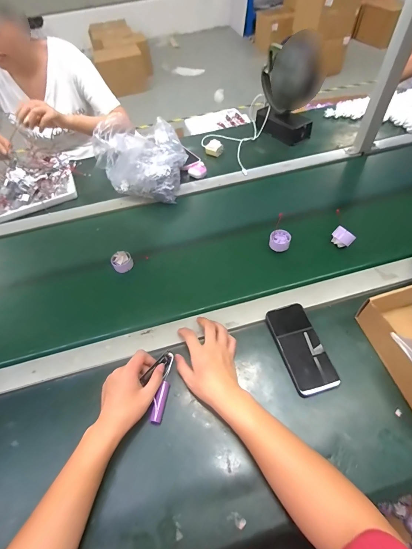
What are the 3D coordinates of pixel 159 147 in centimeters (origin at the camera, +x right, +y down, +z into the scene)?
(-13.8, -38.1, 81.8)

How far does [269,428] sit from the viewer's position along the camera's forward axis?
15.66 inches

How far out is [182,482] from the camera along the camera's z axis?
0.412 m

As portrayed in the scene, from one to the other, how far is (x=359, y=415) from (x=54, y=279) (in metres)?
0.689

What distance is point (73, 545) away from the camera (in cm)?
35.3

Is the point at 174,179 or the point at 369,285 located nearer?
the point at 369,285

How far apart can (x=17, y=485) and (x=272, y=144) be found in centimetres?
106.5

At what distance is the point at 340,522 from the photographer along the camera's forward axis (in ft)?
1.082

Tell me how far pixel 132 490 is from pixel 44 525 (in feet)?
0.373

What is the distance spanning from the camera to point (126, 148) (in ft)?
2.385

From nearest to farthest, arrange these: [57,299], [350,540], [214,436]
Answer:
1. [350,540]
2. [214,436]
3. [57,299]

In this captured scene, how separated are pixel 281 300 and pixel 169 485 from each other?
37.6 centimetres

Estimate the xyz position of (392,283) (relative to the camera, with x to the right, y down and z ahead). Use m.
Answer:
(0.394, 0.020, 0.577)

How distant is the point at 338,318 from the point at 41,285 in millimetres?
673

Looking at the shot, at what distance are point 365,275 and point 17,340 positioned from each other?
843 millimetres

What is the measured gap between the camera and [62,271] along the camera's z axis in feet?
2.163

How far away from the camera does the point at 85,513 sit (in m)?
0.369

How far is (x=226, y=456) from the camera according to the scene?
1.389ft

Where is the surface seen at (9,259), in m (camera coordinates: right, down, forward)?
(-0.515, -0.038, 0.715)

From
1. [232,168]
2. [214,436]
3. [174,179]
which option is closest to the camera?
[214,436]

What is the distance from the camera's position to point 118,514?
39.2 cm

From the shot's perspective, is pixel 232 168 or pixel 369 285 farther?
pixel 232 168

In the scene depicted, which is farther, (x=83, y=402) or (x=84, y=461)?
(x=83, y=402)
